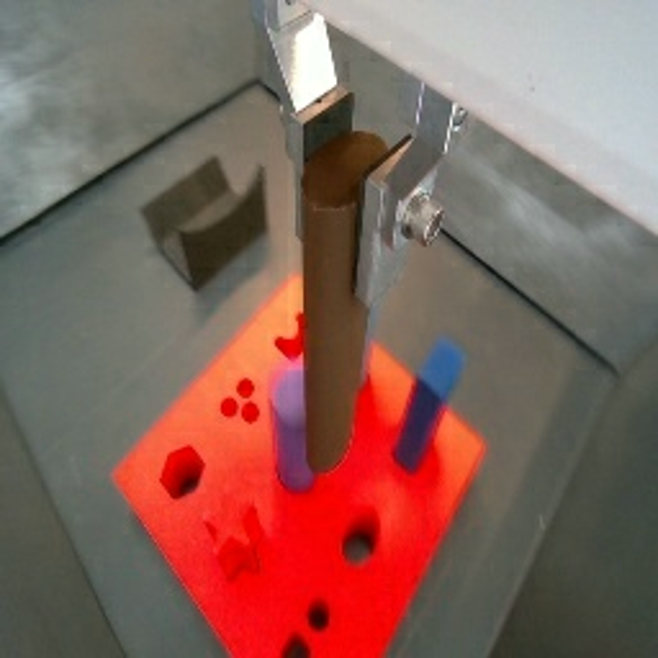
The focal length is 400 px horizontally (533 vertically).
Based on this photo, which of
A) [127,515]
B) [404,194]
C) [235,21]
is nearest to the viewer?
[404,194]

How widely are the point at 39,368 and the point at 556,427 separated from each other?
553 millimetres

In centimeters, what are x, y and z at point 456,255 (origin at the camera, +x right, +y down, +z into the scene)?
(17.7, -7.5, 52.7)

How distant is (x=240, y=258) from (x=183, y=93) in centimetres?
26.8

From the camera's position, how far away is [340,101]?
12.9cm

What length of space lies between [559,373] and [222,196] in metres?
0.45

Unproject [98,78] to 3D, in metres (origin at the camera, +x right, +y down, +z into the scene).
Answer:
(-0.318, -0.272, 0.569)

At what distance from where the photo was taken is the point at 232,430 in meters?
0.35

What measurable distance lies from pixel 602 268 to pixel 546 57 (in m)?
0.49

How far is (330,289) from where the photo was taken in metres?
0.14

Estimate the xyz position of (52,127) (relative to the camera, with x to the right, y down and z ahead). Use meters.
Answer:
(-0.363, -0.207, 0.538)

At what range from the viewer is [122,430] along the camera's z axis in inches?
15.88

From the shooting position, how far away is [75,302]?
18.70 inches

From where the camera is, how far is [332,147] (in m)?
0.13

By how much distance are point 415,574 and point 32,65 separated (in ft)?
2.12

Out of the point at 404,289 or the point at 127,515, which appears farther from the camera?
the point at 404,289

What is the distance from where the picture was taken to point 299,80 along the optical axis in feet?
0.39

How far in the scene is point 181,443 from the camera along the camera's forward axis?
0.35 metres

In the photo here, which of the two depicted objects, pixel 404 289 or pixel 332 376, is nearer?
pixel 332 376

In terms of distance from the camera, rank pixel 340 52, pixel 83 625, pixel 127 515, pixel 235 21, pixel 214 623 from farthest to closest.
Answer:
1. pixel 235 21
2. pixel 340 52
3. pixel 127 515
4. pixel 83 625
5. pixel 214 623

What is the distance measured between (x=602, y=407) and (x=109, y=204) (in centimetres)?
63.7

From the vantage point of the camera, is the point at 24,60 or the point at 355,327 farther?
the point at 24,60

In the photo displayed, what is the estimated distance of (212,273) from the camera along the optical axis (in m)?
0.49
